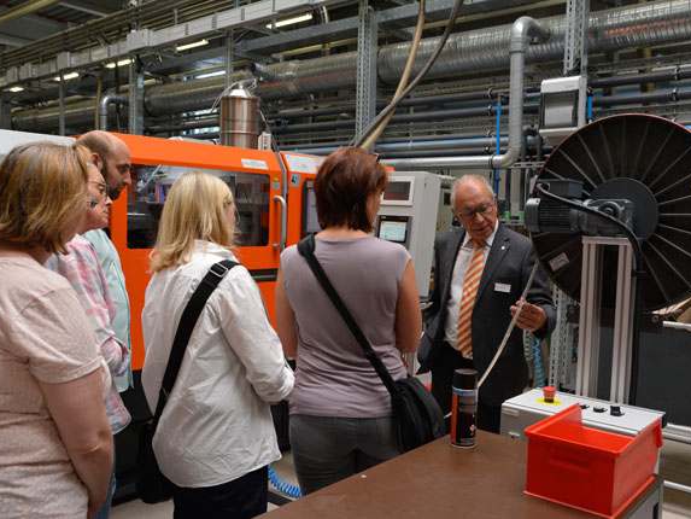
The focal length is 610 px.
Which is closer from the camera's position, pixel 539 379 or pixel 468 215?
pixel 468 215

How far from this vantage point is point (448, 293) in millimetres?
2336

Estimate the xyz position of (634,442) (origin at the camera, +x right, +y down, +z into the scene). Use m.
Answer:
(0.55, 0.35, 1.16)

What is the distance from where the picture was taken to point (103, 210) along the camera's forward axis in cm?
178

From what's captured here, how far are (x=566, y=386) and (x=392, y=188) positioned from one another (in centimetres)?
172

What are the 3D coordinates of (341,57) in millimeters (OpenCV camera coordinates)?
(-30, -1676, 5055)

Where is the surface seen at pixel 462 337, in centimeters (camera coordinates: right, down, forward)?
(44, 29, 227)

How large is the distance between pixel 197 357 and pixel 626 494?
101cm

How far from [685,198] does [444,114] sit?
3.59 m

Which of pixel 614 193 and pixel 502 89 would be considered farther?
pixel 502 89

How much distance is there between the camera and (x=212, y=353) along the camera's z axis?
155 centimetres

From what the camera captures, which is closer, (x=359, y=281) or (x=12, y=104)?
(x=359, y=281)

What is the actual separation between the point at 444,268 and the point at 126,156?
1.27 m

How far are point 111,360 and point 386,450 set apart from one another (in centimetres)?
78

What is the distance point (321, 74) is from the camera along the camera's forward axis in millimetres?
5191

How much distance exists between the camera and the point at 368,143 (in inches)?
183

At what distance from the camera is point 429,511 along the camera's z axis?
1.11m

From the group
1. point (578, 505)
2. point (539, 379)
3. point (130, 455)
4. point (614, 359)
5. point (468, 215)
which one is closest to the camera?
point (578, 505)

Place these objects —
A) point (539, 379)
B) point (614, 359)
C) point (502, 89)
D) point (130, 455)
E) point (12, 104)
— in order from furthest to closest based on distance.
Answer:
point (12, 104)
point (502, 89)
point (539, 379)
point (130, 455)
point (614, 359)

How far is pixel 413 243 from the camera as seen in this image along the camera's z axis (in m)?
3.79

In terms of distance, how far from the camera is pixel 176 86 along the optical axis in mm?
6287

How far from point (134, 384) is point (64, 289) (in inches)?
80.2

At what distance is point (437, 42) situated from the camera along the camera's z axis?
454 cm
